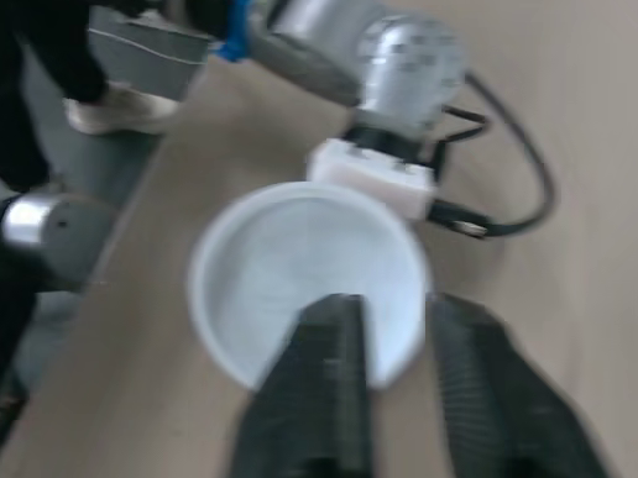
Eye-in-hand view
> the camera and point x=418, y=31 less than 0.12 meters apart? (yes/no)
no
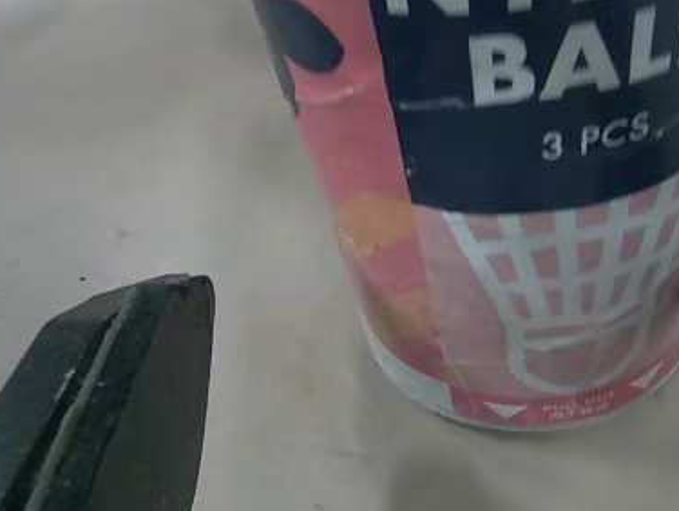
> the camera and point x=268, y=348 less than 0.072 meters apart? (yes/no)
no
